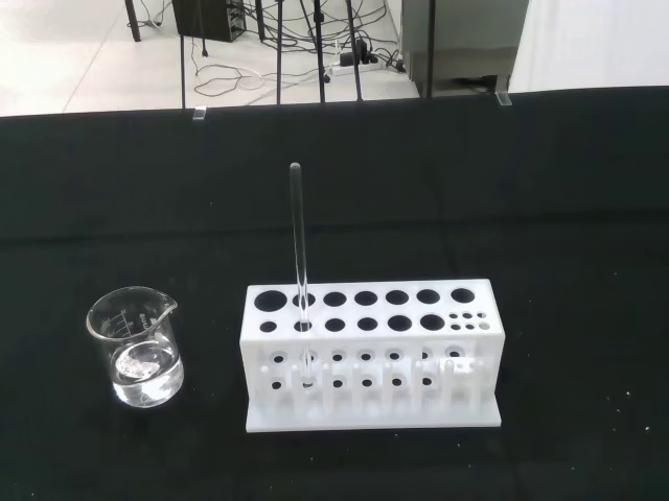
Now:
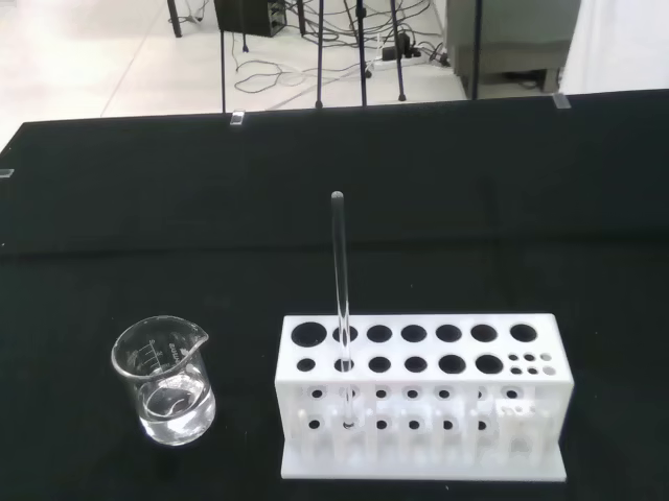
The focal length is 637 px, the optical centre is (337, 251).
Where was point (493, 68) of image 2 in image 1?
[446, 74]
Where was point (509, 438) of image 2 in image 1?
[451, 389]
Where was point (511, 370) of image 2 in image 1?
[451, 326]
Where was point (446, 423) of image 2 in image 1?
[396, 380]
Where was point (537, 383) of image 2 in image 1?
[474, 337]
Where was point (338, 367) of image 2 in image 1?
[297, 328]
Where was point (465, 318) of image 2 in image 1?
[412, 284]
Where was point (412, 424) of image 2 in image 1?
[365, 382]
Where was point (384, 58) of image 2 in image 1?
[342, 64]
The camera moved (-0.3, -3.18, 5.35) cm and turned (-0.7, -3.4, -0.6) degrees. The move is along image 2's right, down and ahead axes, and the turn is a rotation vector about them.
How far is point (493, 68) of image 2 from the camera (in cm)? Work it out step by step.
Match in image 1: (446, 74)
Lens distortion: small
Without the rotation = (446, 74) rotated by (0.7, 3.4, 0.6) degrees = (488, 65)
Shift in x = 488 - 493 = -5 px, too small to triangulate
Estimated depth ≈ 235.7 cm
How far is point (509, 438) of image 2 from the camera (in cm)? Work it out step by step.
Match in image 1: (451, 389)
Lens distortion: small
Without the rotation = (451, 389) rotated by (0.7, 3.4, 0.6) degrees = (489, 384)
Shift in y = 384 - 438 = -54 px
Pixels from centre = 384 - 251 = 133 px
Depth = (focal length * move down - pixels from centre * move ahead) / shift = (637 * (-3.18) - 133 * 5.35) / (-54) = (-2025.66 - 711.55) / (-54) = -2737.21 / (-54) = 50.7 cm
